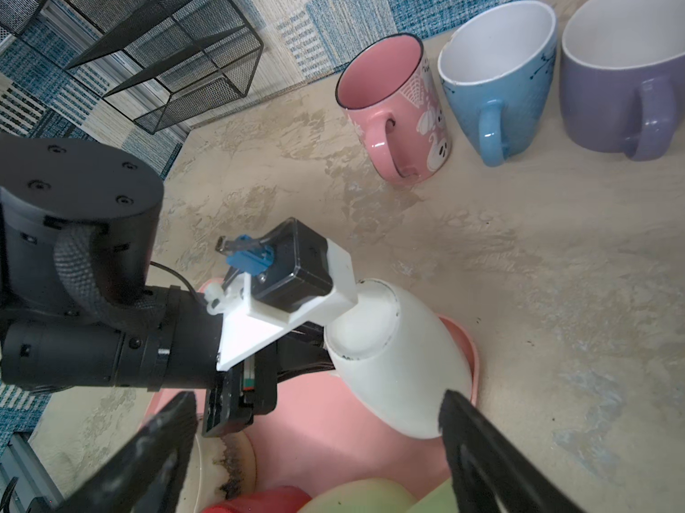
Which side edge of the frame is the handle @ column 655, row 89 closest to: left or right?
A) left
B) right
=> B
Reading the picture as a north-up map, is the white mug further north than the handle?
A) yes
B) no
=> B
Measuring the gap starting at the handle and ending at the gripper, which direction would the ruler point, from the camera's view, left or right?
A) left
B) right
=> A
